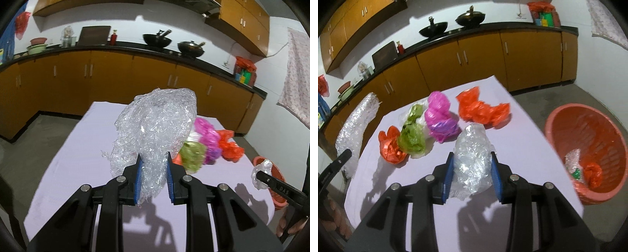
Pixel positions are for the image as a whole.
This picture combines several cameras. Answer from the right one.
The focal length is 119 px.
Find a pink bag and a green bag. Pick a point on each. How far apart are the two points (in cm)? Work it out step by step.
Pink bag: pixel (440, 118), depth ≈ 23.6 cm
Green bag: pixel (413, 135), depth ≈ 24.4 cm
Offset across the image ≈ 7.8 cm
Depth offset = 24.4 − 23.6 = 0.8 cm
Distance = √(offset across the image² + depth offset²) = √(7.8² + 0.8²) = 7.8 cm
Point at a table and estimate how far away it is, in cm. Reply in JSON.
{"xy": [521, 139], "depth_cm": 20.9}
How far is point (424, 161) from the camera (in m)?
0.233
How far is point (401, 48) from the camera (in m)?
1.060
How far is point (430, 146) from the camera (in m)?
0.262
